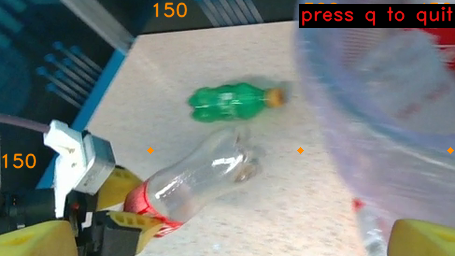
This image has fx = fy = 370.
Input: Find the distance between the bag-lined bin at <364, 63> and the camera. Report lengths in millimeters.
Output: 271 mm
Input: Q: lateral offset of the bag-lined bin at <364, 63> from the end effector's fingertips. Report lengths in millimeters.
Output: right by 101 mm
